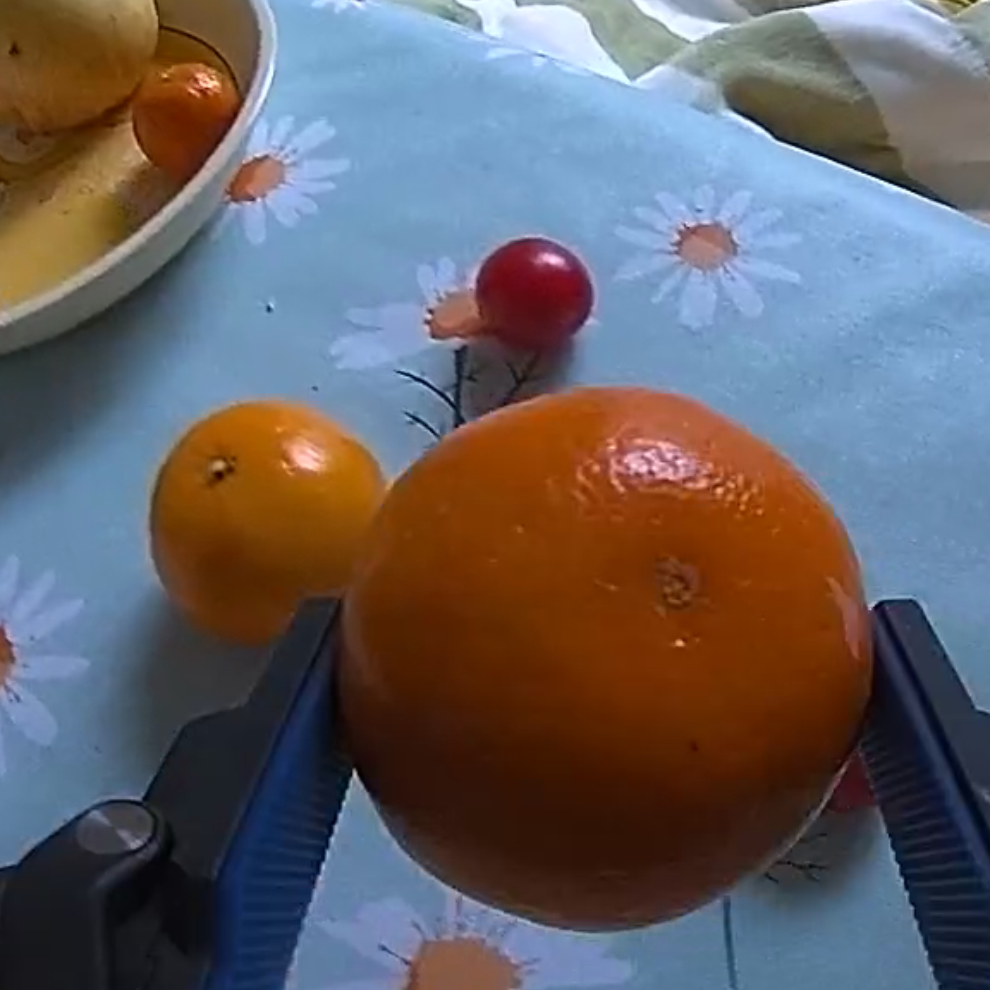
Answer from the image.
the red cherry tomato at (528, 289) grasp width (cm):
3
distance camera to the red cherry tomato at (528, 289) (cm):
28
